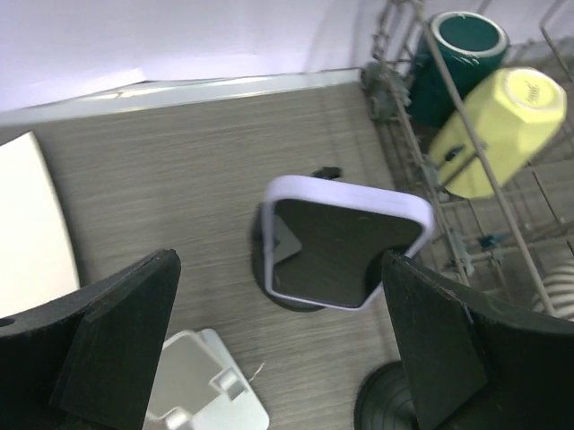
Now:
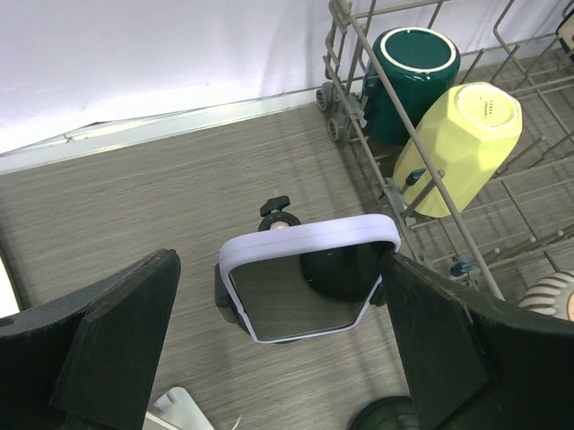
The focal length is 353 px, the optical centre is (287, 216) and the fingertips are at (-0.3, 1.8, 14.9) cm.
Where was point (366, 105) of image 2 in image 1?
[411, 83]
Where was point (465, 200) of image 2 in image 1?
[501, 178]
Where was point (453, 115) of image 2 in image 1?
[499, 95]
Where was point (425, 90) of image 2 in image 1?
[471, 73]
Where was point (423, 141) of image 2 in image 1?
[469, 117]
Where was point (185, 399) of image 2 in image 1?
[215, 340]
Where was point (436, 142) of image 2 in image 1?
[478, 121]
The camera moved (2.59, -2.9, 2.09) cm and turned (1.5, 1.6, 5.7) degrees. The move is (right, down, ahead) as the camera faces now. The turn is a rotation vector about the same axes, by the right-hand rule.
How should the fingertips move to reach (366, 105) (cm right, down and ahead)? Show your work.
In image 1: (411, 83)
Lens distortion: small
Without the rotation = (411, 83) rotated by (-1.5, -1.6, -5.7) degrees = (386, 84)
Shift in y = 84 - 105 = -21 px
Pixels from centre = 84 - 216 = -132 px
Depth = (focal length * move down - pixels from centre * move ahead) / shift = (353 * (-2.9) - (-132) * 2.09) / (-21) = (-1023.7 - (-275.88)) / (-21) = -747.82 / (-21) = 35.6 cm
Right of the camera ≈ 7.9 cm
Down from the camera ≈ -11.4 cm
Offset = (right, down, depth) - fingertips = (7.9, -11.4, 35.6) - (-0.3, 1.8, 14.9) = (8.2, -13.2, 20.7) cm
Would closing now pinch that exact spot? no
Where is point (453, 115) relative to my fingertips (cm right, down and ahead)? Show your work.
In image 1: (499, 95)
Lens distortion: small
Without the rotation = (499, 95) rotated by (-1.5, -1.6, -5.7) degrees = (472, 88)
Shift in y = 88 - 115 = -27 px
Pixels from centre = 88 - 216 = -128 px
Depth = (focal length * move down - pixels from centre * move ahead) / shift = (353 * (-2.9) - (-128) * 2.09) / (-27) = (-1023.7 - (-267.52)) / (-27) = -756.18 / (-27) = 28.0 cm
Right of the camera = (x - centre x) * depth / focal length = (453 - 287) * 28.0 / 353 = 13.2 cm
Down from the camera = (y - centre y) * depth / focal length = (115 - 216) * 28.0 / 353 = -8.0 cm
Offset = (right, down, depth) - fingertips = (13.2, -8.0, 28.0) - (-0.3, 1.8, 14.9) = (13.5, -9.8, 13.1) cm
Would closing now pinch that exact spot? no
